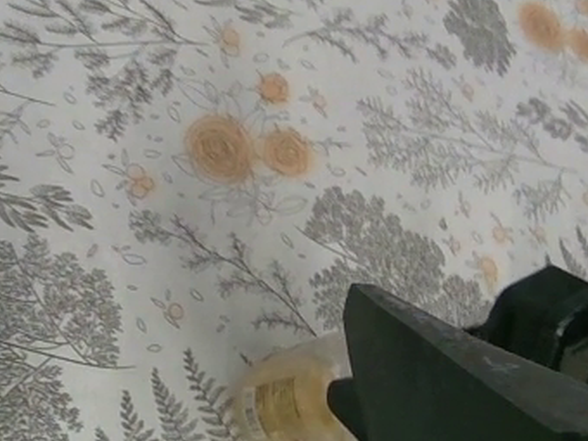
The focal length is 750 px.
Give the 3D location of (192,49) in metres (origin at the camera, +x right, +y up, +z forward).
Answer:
(-0.056, 0.095, 0.409)

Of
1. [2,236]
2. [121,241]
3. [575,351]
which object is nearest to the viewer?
[575,351]

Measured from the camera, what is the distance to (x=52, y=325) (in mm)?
323

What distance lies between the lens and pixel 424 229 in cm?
45.4

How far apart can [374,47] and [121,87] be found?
17.5 cm

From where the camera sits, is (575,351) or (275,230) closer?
(575,351)

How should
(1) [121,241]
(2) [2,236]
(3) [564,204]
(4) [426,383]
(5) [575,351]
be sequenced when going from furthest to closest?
(3) [564,204] > (1) [121,241] > (2) [2,236] > (5) [575,351] > (4) [426,383]

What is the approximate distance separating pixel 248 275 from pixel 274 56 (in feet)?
0.44

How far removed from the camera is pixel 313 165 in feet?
1.40

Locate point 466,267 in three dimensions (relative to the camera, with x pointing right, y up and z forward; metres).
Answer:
(0.096, -0.027, 0.461)

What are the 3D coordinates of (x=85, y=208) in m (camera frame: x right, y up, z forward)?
(-0.100, 0.006, 0.348)

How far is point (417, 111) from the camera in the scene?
0.48 meters

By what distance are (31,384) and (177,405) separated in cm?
6.9

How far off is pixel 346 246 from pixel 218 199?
0.08 meters

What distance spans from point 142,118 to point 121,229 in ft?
0.20

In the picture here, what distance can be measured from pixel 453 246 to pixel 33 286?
0.819ft

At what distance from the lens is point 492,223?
482mm

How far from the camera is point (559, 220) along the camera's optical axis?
20.20 inches

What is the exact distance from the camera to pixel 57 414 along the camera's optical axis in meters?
0.31

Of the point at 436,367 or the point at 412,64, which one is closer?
the point at 436,367

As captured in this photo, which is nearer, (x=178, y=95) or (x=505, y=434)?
(x=505, y=434)

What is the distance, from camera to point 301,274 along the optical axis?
40.0 centimetres

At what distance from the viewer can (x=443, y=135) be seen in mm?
485
